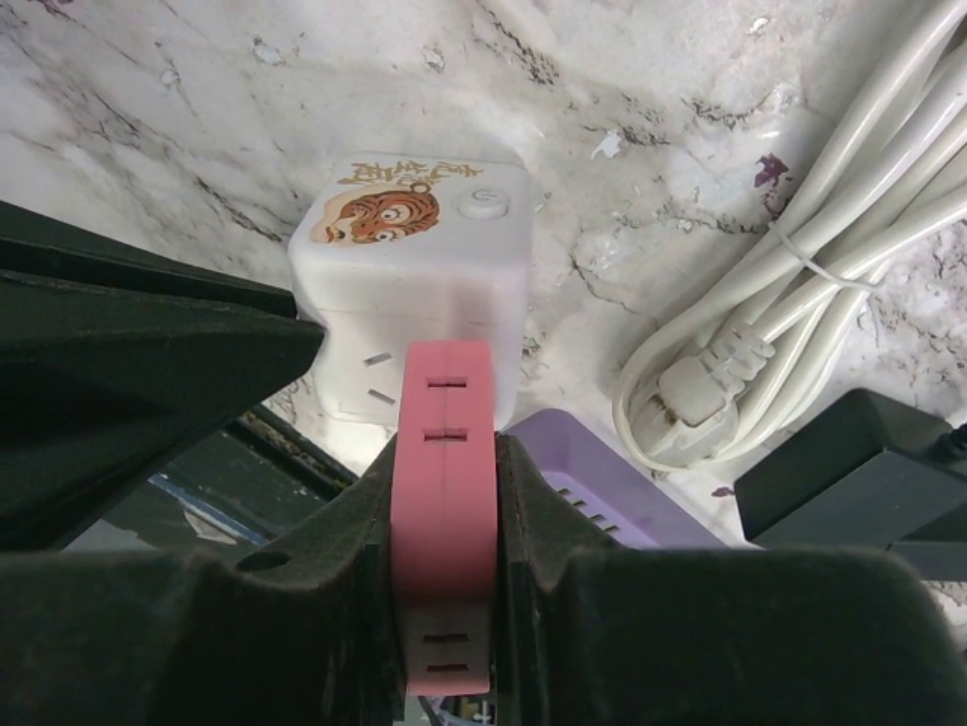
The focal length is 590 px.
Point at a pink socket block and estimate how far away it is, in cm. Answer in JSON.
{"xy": [444, 469], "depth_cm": 9.8}
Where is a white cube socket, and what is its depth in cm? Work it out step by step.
Location: (411, 250)
Edges: (294, 283), (526, 299)
Apparent size = sqrt((526 - 294)^2 + (299 - 283)^2) = 233 px
Physical size: about 5.4 cm
Depth = focal length * physical size / apparent size = 590 * 5.4 / 233 = 13.7 cm
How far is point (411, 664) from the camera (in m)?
0.097
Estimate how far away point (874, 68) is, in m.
0.145
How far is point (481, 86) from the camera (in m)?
0.157
